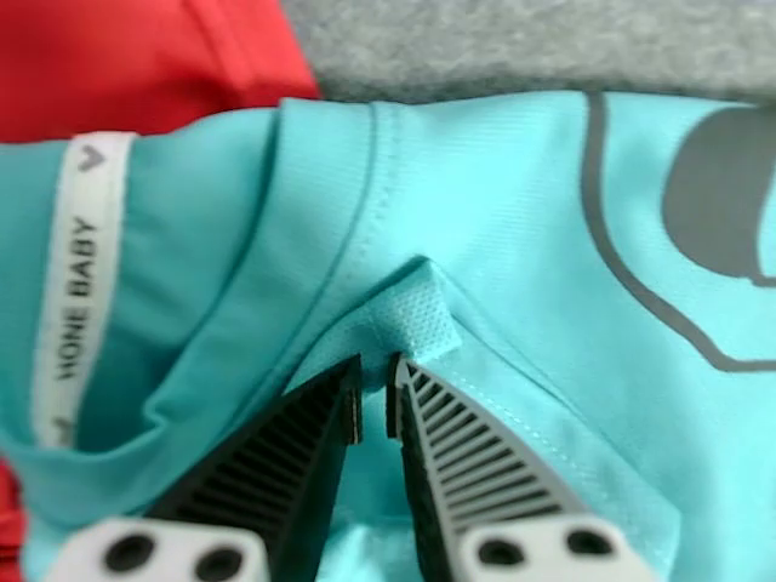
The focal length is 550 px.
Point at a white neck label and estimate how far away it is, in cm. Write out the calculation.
Location: (80, 279)
Endpoints: (55, 447), (100, 134)
Size in pixels = sqrt((100 - 55)^2 + (447 - 134)^2) = 316 px
True size: about 7.1 cm
Distance from the camera = focal length * true size / size in pixels = 550 * 7.1 / 316 = 12.4 cm
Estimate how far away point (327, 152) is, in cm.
11.9
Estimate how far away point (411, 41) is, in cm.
12.8
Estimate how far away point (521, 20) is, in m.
0.126
